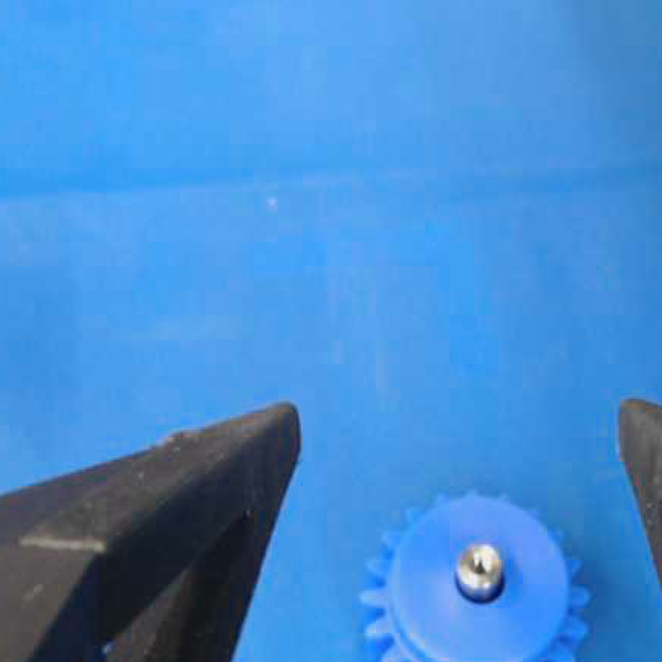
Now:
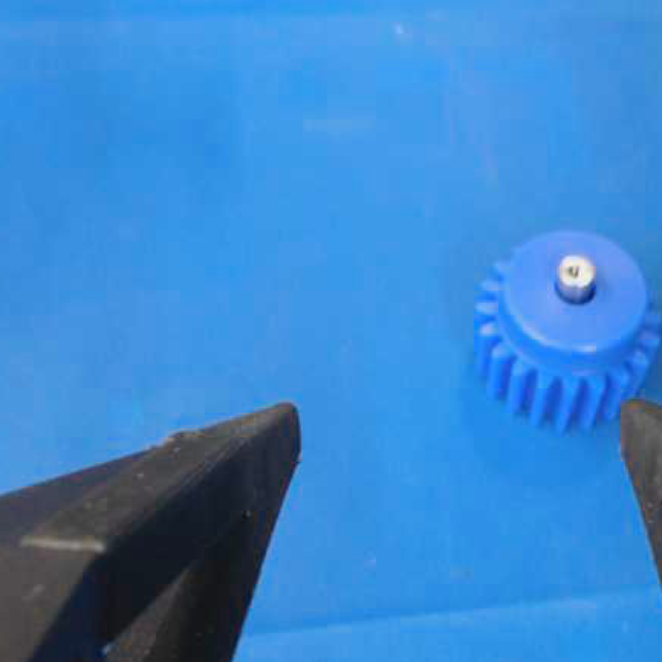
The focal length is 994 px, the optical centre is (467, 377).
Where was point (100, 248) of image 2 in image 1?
out of view
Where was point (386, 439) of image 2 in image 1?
out of view
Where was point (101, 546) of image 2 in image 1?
on the gripper
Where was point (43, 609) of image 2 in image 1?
on the gripper
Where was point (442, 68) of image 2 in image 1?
[319, 248]
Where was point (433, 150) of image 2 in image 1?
[305, 357]
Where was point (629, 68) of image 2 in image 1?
[535, 243]
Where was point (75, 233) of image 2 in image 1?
out of view
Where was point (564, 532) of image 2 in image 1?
out of view
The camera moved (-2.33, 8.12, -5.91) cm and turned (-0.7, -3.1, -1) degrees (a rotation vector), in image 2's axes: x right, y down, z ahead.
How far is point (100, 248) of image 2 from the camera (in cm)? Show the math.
Match in image 1: out of view, so can't triangulate
Depth by eye ≈ 37.6 cm
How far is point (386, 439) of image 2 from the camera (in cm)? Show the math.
Match in image 1: out of view, so can't triangulate
Depth by eye ≈ 34.2 cm
